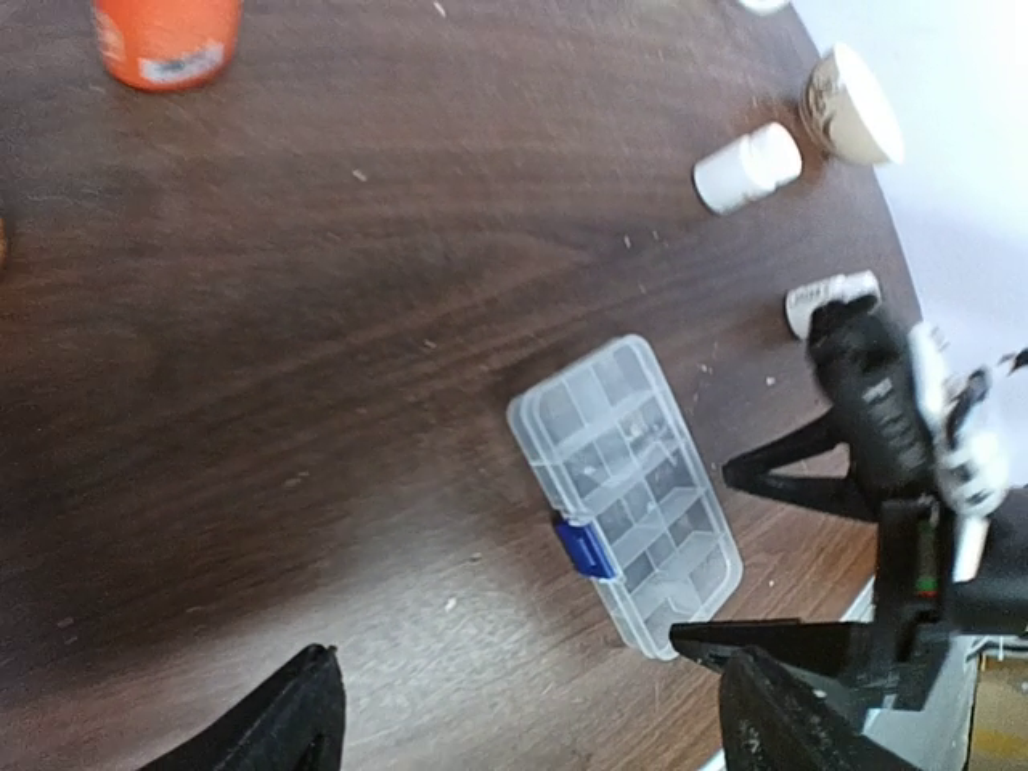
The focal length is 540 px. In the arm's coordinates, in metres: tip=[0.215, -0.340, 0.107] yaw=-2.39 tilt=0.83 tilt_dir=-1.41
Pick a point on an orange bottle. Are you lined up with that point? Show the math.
Orange bottle: pixel (158, 44)
Going straight down, the gripper lands at: (391, 610)
Gap right in the picture ~ -0.113 m
Gap up in the picture ~ 0.173 m
Picture right, in the arm's axes = (cos(yaw), sin(yaw)) = (cos(-2.39), sin(-2.39)) = (-0.731, -0.683)
Picture up, in the arm's axes = (-sin(yaw), cos(yaw)) = (0.683, -0.731)
Move = gap right * picture right + gap up * picture up = -0.113 * (-0.731, -0.683) + 0.173 * (0.683, -0.731) = (0.201, -0.049) m
New position = tip + move = (0.215, -0.340) + (0.201, -0.049) = (0.416, -0.389) m
Length of the move = sqrt(0.201**2 + (-0.049)**2) = 0.207 m
Lined up (within 0.02 m)? 0.207 >= 0.02, so no
